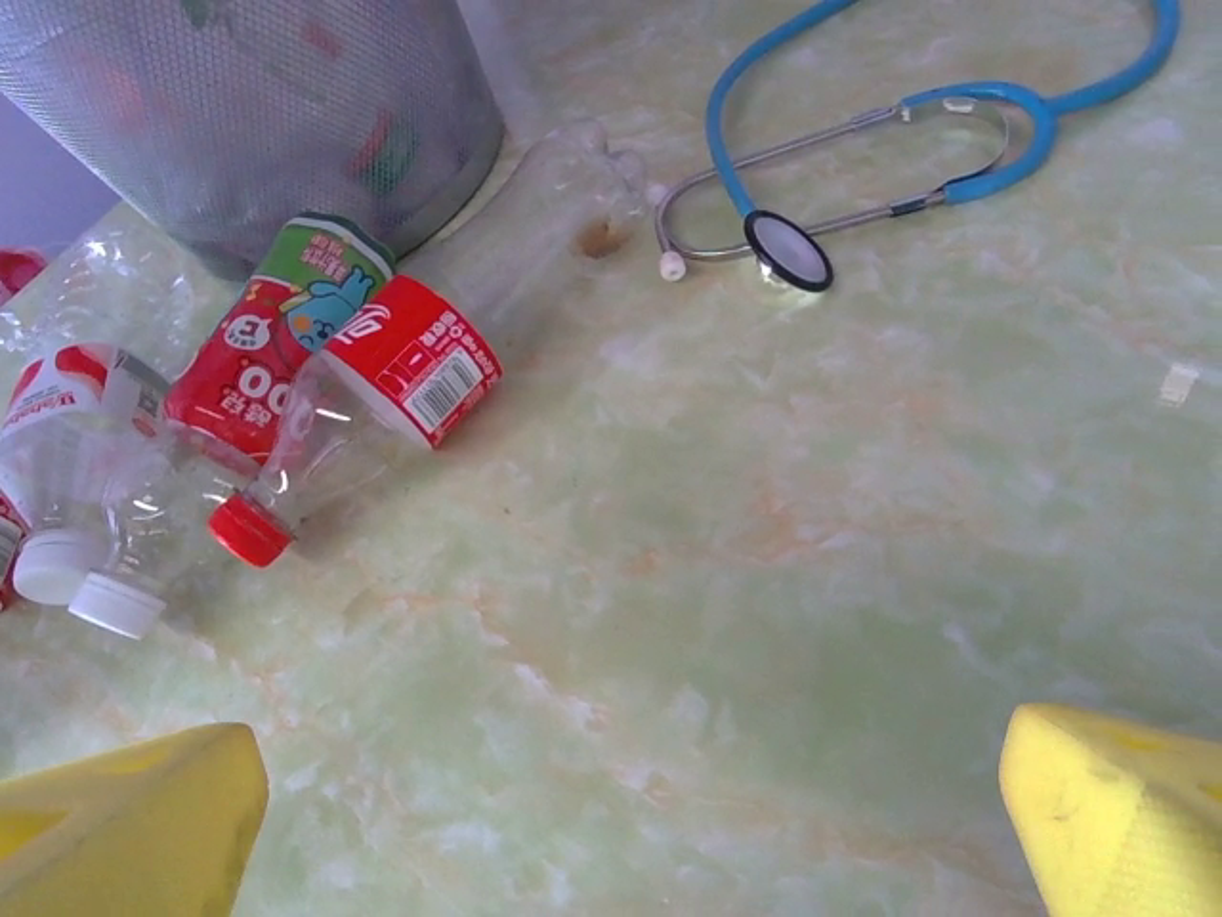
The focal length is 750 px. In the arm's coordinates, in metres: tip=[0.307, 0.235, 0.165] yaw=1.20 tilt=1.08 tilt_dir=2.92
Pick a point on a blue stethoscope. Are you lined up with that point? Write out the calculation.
Blue stethoscope: pixel (1043, 132)
Spot straight below the gripper: (776, 884)
Gap right in the image ≈ 0.159 m
Gap up in the image ≈ 0.276 m
Image right, in the arm's axes = (cos(yaw), sin(yaw)) = (cos(1.20), sin(1.20)) = (0.362, 0.932)
Image up, in the arm's axes = (-sin(yaw), cos(yaw)) = (-0.932, 0.362)
Move = gap right × image right + gap up × image up = 0.159 × (0.362, 0.932) + 0.276 × (-0.932, 0.362) = (-0.200, 0.248) m
Goal = tip + move = (0.307, 0.235) + (-0.200, 0.248) = (0.107, 0.483) m
Distance to move = √((-0.200)² + 0.248²) = 0.319 m
Lined up (within 0.02 m)? 0.319 ≥ 0.02, so no
